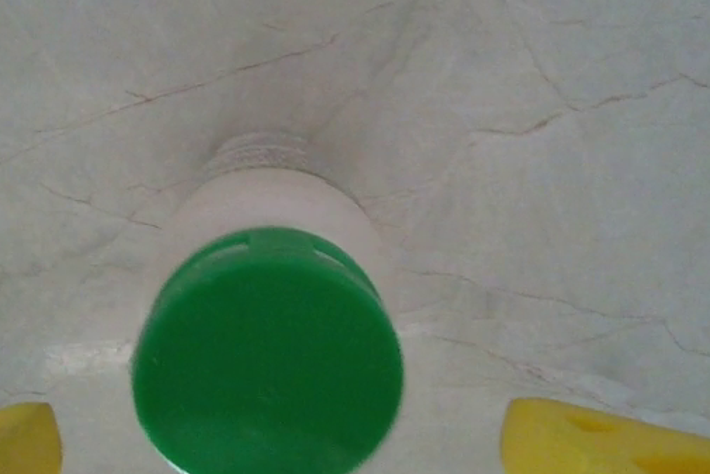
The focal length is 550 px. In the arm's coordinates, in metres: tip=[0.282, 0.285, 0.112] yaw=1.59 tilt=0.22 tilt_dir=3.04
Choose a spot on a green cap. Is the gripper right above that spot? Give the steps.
Green cap: pixel (269, 373)
Where the gripper would land: (282, 429)
Error right in the picture ~ -0.002 m
Error up in the picture ~ 0.017 m
Picture right, in the arm's axes = (cos(yaw), sin(yaw)) = (cos(1.59), sin(1.59)) = (-0.019, 1.000)
Picture up, in the arm's axes = (-sin(yaw), cos(yaw)) = (-1.000, -0.019)
Move = error right * picture right + error up * picture up = -0.002 * (-0.019, 1.000) + 0.017 * (-1.000, -0.019) = (-0.017, -0.002) m
Goal = tip + move = (0.282, 0.285) + (-0.017, -0.002) = (0.265, 0.283) m
Length of the move = sqrt((-0.017)**2 + (-0.002)**2) = 0.017 m
Lined up (within 0.02 m)? 0.017 < 0.02, so yes
